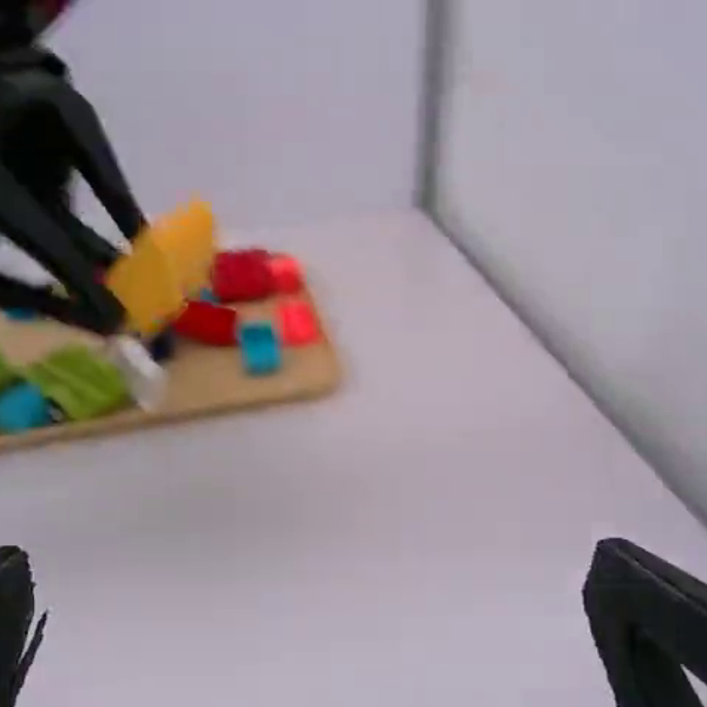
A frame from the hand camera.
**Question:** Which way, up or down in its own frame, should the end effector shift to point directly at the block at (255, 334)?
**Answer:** Down.

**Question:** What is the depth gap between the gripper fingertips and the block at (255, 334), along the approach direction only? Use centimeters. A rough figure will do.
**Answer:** 41 centimeters.

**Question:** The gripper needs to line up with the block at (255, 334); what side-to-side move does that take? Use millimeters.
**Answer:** Left: 50 millimeters.

